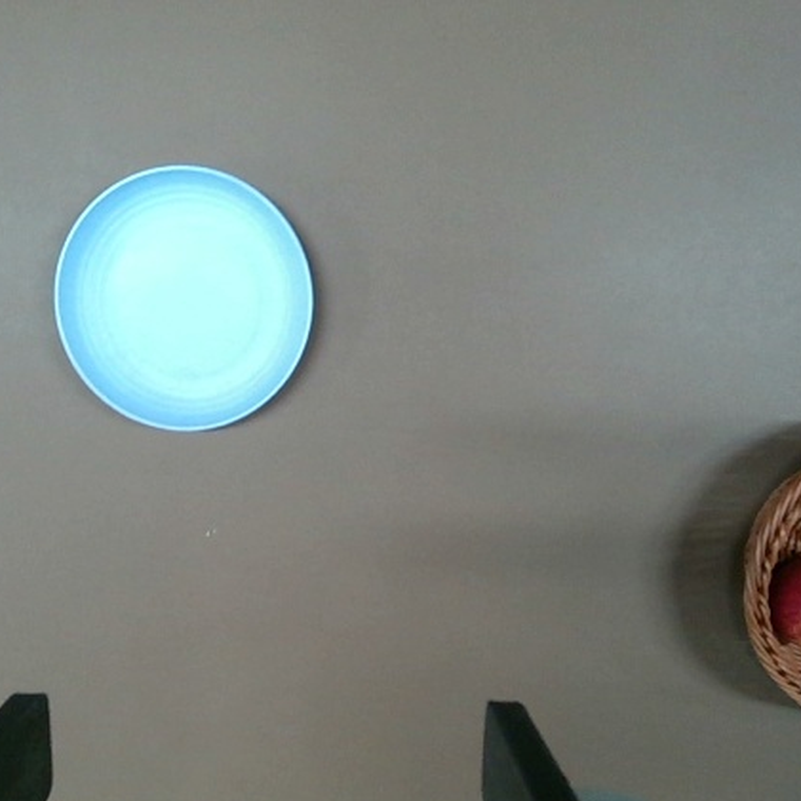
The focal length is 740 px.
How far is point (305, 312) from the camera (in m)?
0.572
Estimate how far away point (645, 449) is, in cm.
60.3
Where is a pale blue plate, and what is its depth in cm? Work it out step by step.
Position in the image: (183, 299)
Edges: (184, 166), (184, 430)
Apparent size = 430 - 166 = 264 px
Real size ≈ 20.1 cm
Depth = focal length × real size / apparent size = 740 × 20.1 / 264 = 56.3 cm
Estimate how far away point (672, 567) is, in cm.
61.9
